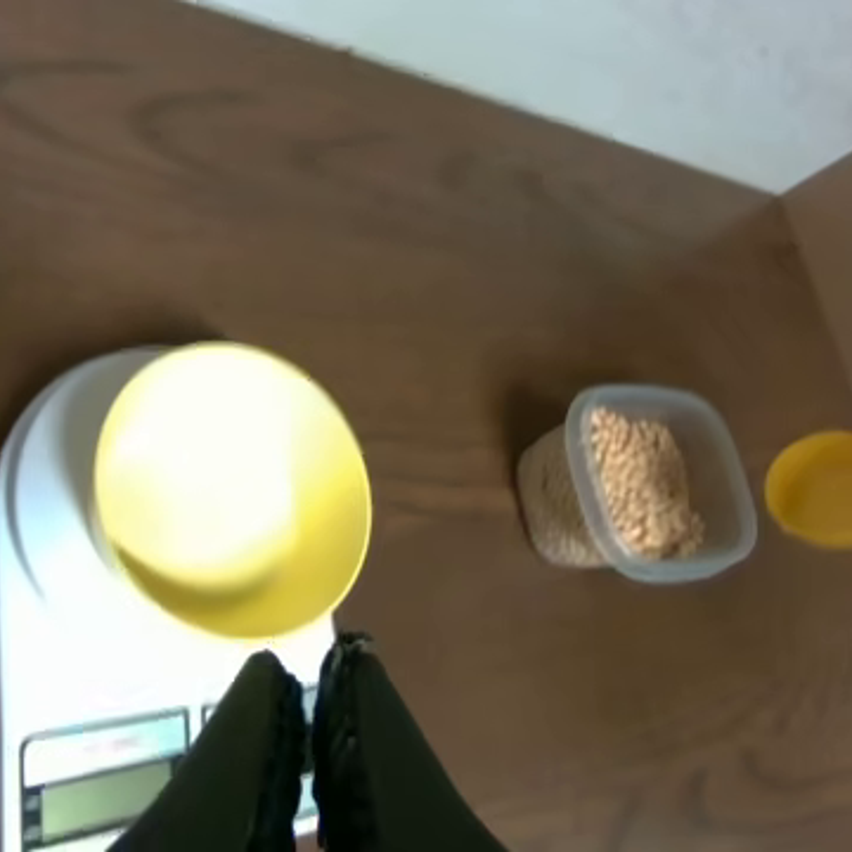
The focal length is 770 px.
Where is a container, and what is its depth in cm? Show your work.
Position in the image: (670, 405)
Edge pixels: (636, 384), (685, 581)
Apparent span = √((685 − 636)² + (581 − 384)²) = 203 px
Physical span ≈ 12.3 cm
Depth = focal length × physical span ÷ apparent span = 770 × 12.3 ÷ 203 = 46.7 cm
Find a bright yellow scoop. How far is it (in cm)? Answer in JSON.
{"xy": [834, 493], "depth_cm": 41.9}
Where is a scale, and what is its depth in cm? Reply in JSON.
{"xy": [112, 678], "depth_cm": 30.7}
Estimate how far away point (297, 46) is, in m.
0.530
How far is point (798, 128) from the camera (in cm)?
78.1
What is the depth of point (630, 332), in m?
0.638
